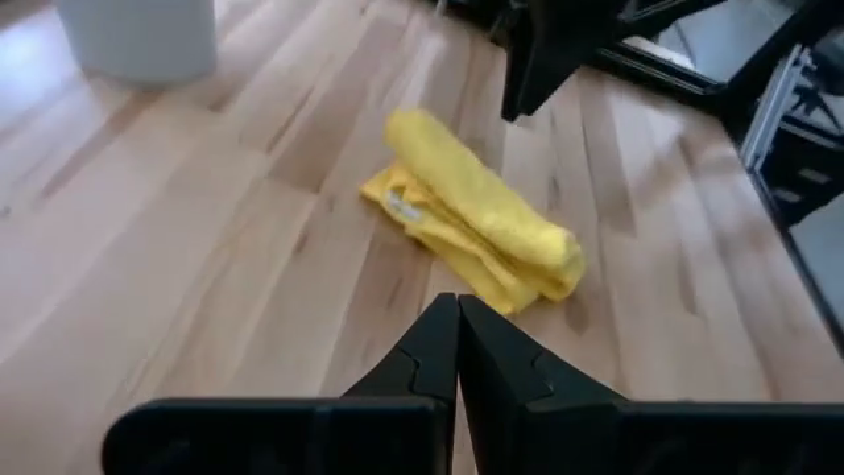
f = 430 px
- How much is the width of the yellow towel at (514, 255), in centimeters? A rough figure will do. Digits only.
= 7
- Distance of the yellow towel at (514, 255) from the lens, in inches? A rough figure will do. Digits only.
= 11
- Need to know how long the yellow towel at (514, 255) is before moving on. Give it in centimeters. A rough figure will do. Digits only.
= 16
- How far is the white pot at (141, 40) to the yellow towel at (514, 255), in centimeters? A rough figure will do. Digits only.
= 29
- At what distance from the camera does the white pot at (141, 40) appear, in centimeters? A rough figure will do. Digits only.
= 29
